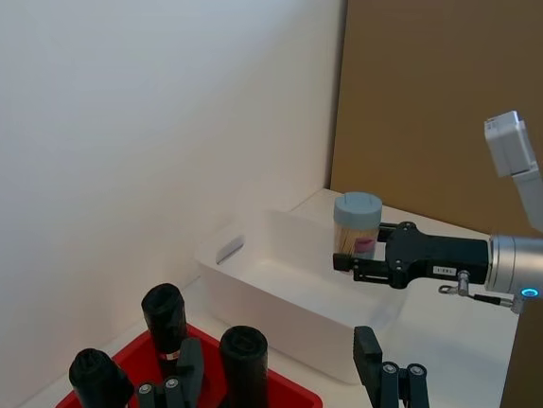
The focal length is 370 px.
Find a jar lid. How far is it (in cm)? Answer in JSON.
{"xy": [357, 208], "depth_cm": 39.0}
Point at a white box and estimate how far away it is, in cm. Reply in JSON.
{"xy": [272, 281], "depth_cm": 67.8}
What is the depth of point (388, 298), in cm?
61.3
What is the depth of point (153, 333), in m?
0.41
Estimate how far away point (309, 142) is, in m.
0.89
